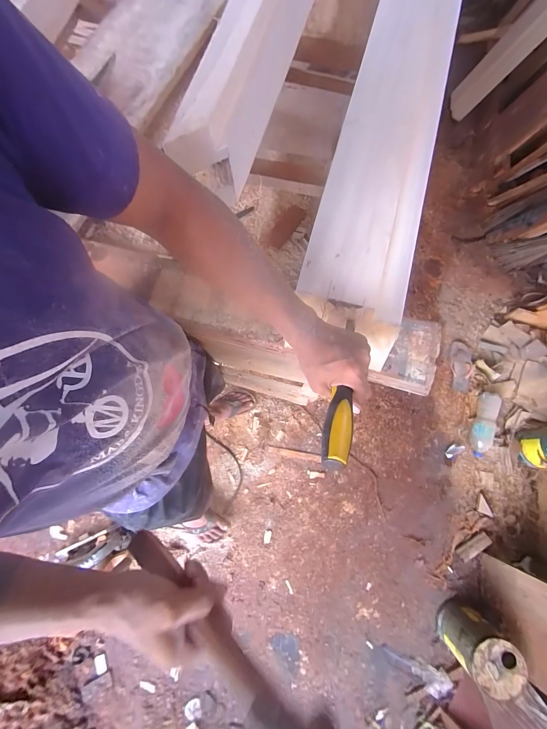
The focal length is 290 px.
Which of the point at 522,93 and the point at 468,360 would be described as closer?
the point at 468,360

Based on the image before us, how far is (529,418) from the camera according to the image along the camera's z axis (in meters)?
1.24

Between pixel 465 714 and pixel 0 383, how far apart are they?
1.70 metres

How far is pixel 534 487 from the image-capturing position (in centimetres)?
119.1

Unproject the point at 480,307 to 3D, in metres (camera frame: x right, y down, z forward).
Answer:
(1.018, -0.281, 1.406)

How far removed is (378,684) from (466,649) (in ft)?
1.30

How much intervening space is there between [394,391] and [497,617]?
0.90m

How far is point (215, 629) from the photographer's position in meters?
0.28

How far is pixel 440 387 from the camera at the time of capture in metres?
1.30

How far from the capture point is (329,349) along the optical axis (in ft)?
1.14

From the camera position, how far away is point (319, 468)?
122.3cm

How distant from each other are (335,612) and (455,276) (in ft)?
5.21

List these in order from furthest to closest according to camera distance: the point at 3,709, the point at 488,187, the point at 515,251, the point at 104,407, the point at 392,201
the point at 488,187 > the point at 515,251 > the point at 3,709 > the point at 392,201 > the point at 104,407

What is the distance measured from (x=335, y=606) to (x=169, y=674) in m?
0.66

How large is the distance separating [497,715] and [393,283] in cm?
154.5

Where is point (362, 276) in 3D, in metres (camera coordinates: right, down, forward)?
(0.141, -0.139, 0.454)

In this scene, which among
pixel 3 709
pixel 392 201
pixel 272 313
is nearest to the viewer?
pixel 272 313

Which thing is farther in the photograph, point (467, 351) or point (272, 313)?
point (467, 351)

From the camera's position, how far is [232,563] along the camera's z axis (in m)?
1.13

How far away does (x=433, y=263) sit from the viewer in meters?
1.57

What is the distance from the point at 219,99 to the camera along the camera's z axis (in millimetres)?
439

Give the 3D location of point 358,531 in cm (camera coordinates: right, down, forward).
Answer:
(33.6, 66.5, 113.7)

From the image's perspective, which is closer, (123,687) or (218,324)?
(218,324)
